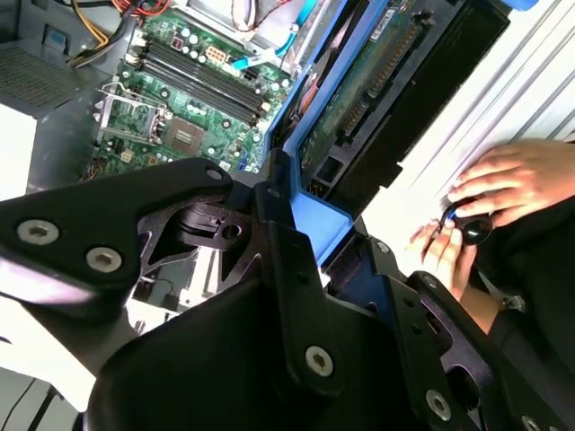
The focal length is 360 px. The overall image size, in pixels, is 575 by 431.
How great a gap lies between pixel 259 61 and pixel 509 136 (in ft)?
1.089

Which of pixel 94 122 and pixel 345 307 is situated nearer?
pixel 345 307

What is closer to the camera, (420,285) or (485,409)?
(485,409)

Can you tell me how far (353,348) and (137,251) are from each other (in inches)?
2.04

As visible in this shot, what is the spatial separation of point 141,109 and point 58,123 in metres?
0.107

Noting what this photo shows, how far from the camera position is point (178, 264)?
426 mm

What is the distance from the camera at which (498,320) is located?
1.660 feet

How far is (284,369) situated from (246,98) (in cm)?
36.9

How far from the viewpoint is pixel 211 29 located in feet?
1.200

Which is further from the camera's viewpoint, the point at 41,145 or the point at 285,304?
the point at 41,145

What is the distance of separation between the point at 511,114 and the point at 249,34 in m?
0.327

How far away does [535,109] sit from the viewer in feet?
1.406

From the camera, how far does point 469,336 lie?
0.102 meters

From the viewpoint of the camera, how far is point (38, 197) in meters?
0.071

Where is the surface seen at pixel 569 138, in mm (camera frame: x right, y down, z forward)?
(365, -97, 454)

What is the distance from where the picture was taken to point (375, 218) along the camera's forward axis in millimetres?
509

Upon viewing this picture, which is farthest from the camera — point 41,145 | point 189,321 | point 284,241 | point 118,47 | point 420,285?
point 118,47

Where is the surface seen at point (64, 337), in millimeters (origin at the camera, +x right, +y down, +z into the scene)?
(-39, 22, 62)

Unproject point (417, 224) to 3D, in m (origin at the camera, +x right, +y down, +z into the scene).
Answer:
(0.191, 0.016, 0.516)

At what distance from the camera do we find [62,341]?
0.061m

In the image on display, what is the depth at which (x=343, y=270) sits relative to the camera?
13.2 centimetres

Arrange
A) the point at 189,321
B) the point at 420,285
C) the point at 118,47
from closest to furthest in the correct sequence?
the point at 189,321
the point at 420,285
the point at 118,47

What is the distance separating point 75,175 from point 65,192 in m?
0.393
